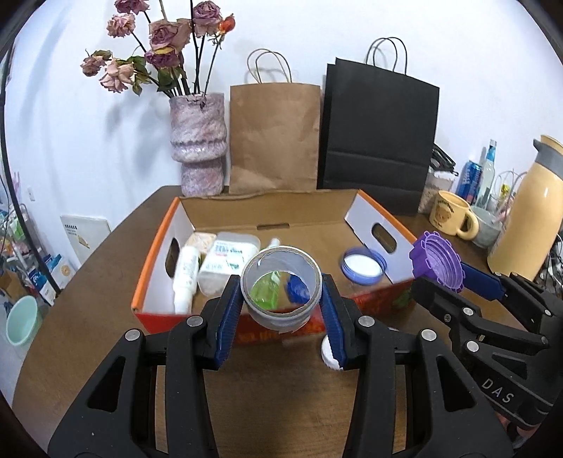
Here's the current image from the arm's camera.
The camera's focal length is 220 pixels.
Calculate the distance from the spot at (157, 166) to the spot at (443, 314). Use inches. Around 26.5 inches
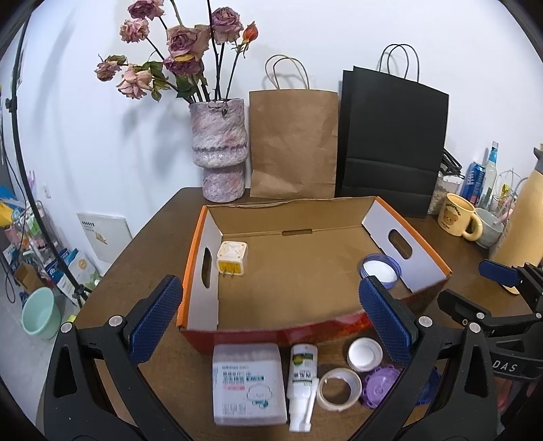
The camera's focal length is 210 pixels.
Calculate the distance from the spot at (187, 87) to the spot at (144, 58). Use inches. Around 10.7 inches
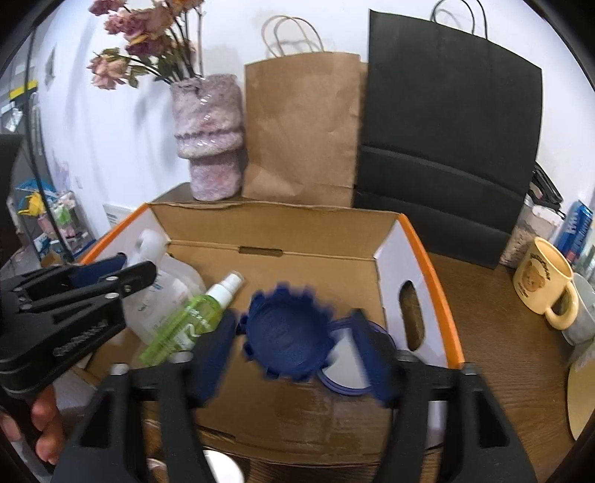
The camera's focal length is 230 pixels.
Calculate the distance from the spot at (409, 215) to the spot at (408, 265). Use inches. Around 4.7 inches
